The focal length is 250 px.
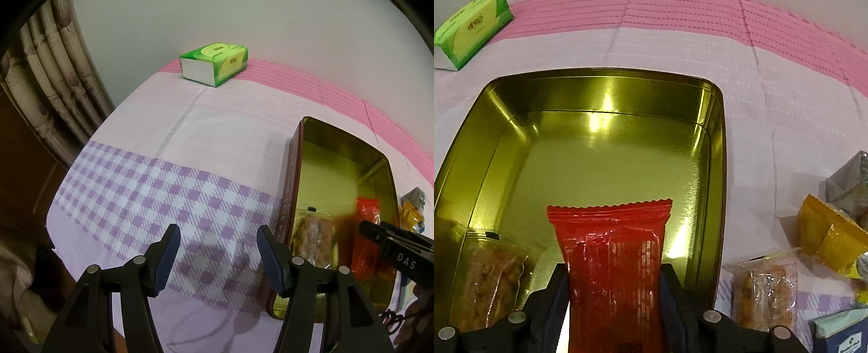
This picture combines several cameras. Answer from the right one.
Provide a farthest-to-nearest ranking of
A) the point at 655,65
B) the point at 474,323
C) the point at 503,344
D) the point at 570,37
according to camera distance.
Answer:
the point at 570,37
the point at 655,65
the point at 474,323
the point at 503,344

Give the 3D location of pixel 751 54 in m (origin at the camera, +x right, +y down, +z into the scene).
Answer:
(0.108, -0.129, 0.222)

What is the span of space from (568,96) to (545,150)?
0.146 ft

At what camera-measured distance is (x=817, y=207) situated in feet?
0.392

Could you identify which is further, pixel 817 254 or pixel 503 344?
pixel 817 254

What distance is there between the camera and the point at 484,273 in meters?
0.119

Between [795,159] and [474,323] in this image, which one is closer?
[474,323]

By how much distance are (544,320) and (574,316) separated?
0.031m

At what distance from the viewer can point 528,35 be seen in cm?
26.3

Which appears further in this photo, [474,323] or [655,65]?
[655,65]

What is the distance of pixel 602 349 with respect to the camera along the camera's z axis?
93 millimetres

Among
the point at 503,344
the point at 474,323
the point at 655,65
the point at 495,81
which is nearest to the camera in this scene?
the point at 503,344

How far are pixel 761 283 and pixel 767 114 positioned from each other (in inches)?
5.16

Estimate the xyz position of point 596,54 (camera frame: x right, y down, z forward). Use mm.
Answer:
(-50, -124, 225)

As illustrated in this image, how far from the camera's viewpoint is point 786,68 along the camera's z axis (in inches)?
8.46

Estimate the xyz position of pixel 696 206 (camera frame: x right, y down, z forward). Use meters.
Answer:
(0.029, 0.018, 0.156)

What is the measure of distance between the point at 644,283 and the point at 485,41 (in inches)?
15.39

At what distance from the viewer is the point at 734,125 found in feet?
0.597

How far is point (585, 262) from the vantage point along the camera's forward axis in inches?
4.13

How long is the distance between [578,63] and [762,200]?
0.203 meters

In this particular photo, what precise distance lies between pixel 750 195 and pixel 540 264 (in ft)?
0.479

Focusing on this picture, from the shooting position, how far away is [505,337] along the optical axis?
55mm

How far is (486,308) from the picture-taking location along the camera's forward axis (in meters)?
0.109
